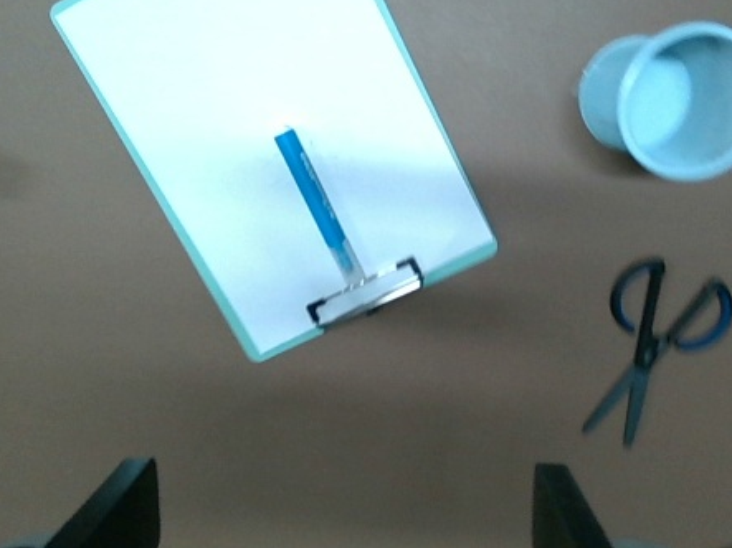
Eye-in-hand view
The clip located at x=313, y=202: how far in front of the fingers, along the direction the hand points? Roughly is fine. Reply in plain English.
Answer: 32 cm from the fingertips.
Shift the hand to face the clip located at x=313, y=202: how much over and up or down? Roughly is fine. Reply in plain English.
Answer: 5 cm left and 6 cm up, roughly.
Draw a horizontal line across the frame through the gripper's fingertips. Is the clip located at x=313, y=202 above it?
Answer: Yes.
